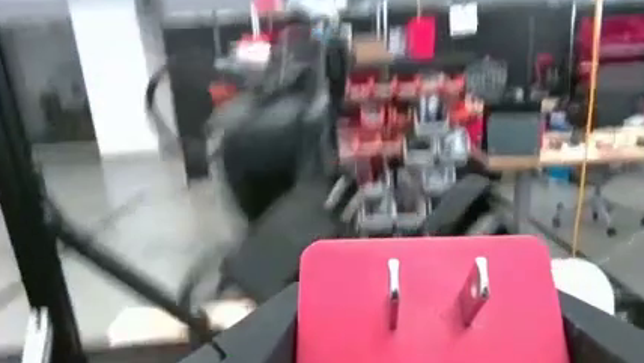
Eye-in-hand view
deeper of point (557, 51) and point (614, 244)	point (557, 51)
lens-to-point (72, 38) distance	4.38 m
point (194, 26) z-depth	3.62 m
which nearer point (525, 136) vs point (227, 357)	point (227, 357)
distance point (194, 26) to point (358, 321)	3.81 m
camera range to point (358, 321)	0.08 m
straight-line distance point (72, 38) to point (557, 51)	4.00 m
